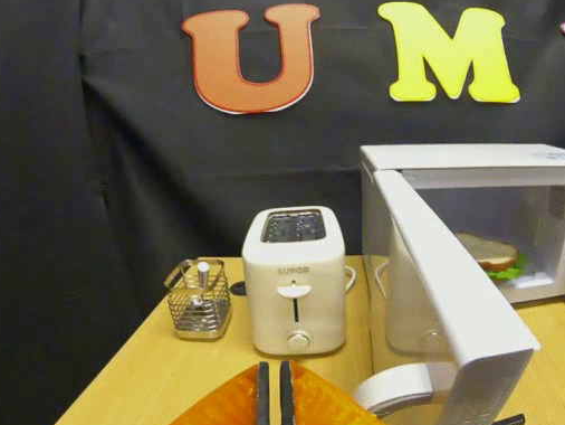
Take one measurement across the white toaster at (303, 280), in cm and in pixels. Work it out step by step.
True span ≈ 12.4 cm
Opposite edges: (244, 287), (351, 276)
Span in pixels = √((351 - 244)² + (287 - 276)²) = 108 px
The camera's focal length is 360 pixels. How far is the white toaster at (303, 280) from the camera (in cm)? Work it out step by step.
Distance from the camera = focal length × true span / span in pixels = 360 × 12.4 / 108 = 41.3 cm
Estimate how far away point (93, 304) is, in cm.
73.5
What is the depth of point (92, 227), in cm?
73.8
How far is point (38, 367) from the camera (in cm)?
58.6
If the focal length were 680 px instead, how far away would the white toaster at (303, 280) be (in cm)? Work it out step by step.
Distance from the camera = focal length × true span / span in pixels = 680 × 12.4 / 108 = 78.1 cm
